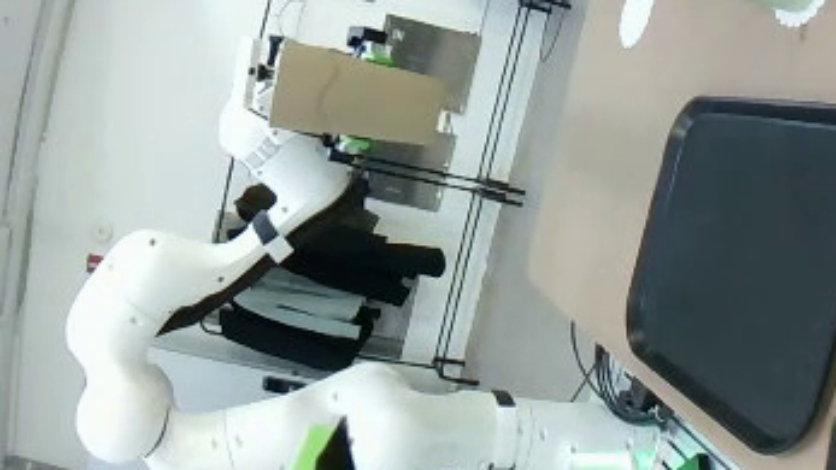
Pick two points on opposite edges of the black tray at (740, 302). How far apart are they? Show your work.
Real span ≈ 26.3 cm
Opposite edges: (712, 414), (789, 105)
Apparent span = √((789 − 712)² + (414 − 105)²) = 318 px
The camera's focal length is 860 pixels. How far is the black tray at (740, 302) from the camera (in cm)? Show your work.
Depth = focal length × real span / apparent span = 860 × 26.3 / 318 = 71.1 cm
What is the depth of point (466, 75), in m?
4.623
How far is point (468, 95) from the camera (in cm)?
463.9
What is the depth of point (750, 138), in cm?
74.5
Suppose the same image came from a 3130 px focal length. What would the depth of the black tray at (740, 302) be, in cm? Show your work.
Depth = focal length × real span / apparent span = 3130 × 26.3 / 318 = 258.9 cm
